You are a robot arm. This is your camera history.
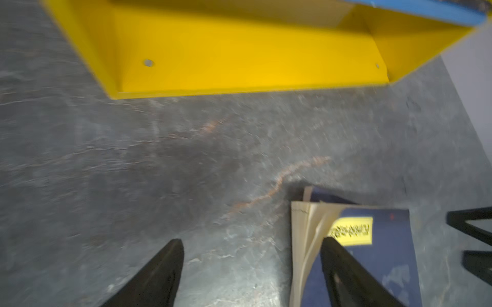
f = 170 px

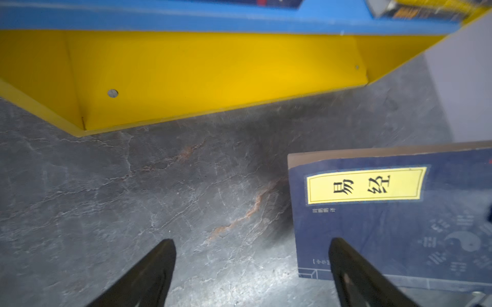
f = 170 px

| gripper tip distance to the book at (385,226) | 0.14 m. |
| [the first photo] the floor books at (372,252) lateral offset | 0.16 m right. |
